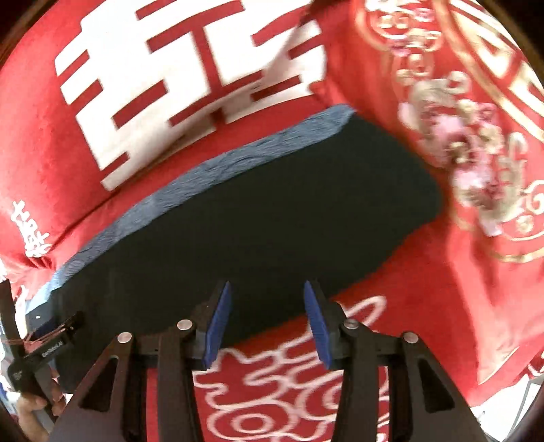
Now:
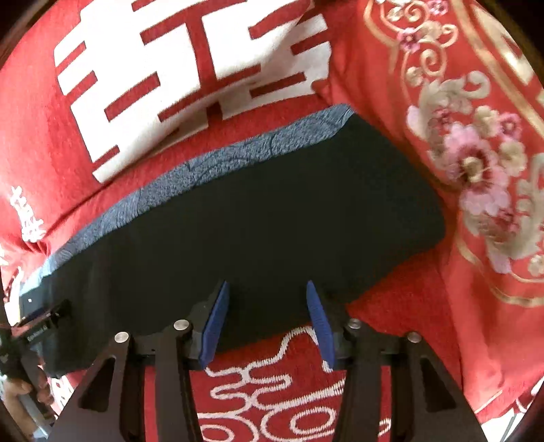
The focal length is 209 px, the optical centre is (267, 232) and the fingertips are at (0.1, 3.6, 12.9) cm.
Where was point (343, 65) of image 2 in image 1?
[337, 68]
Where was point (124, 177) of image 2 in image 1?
[135, 183]
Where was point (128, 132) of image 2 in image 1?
[137, 139]
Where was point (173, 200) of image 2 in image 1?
[193, 199]
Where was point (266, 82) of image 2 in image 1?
[266, 85]
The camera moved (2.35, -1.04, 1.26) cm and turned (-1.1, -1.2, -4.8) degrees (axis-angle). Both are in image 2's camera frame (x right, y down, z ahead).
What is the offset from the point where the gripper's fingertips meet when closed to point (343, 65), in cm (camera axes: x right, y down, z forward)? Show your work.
Match in image 1: (337, 68)
Lens distortion: too large to triangulate
Estimated depth ≈ 16.1 cm
Right of the camera ≈ 8.2 cm
Down from the camera ≈ -18.0 cm
From the fingertips = (right, down, depth) − fingertips = (8.2, -18.0, 16.1) − (0.1, 3.6, 12.9) = (8.1, -21.6, 3.2) cm
Between the fingers? no
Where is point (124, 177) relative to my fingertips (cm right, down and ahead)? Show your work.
Match in image 1: (135, 183)
Lens distortion: too large to triangulate
Estimated depth ≈ 22.3 cm
Right of the camera ≈ -19.0 cm
Down from the camera ≈ -7.2 cm
From the fingertips = (right, down, depth) − fingertips = (-19.0, -7.2, 22.3) − (0.1, 3.6, 12.9) = (-19.1, -10.8, 9.4) cm
Between the fingers? no
